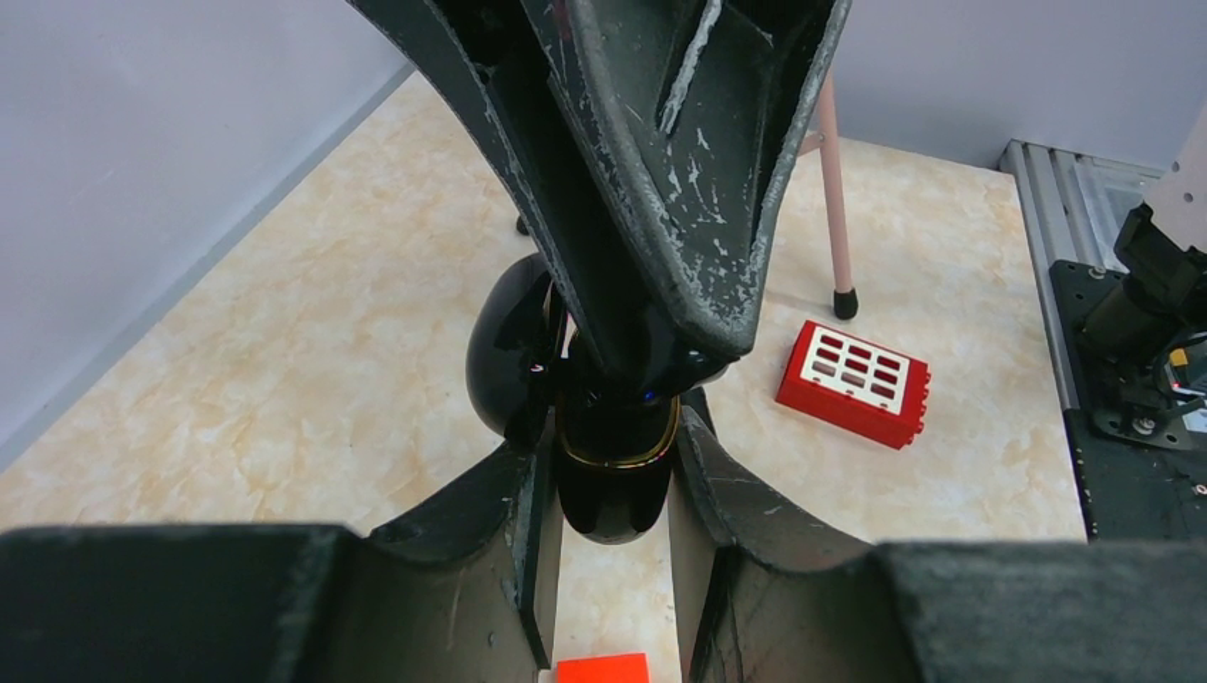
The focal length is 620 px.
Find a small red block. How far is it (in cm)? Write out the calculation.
Location: (853, 383)
Endpoints: (789, 360), (923, 410)
Apparent size = sqrt((923 - 789)**2 + (410 - 360)**2) = 143 px
True size ~ 10.0 cm
Depth = focal length * true size / apparent size = 620 * 10.0 / 143 = 43.4 cm
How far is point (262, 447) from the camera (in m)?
0.421
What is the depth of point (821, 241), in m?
0.593
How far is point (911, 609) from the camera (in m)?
0.031
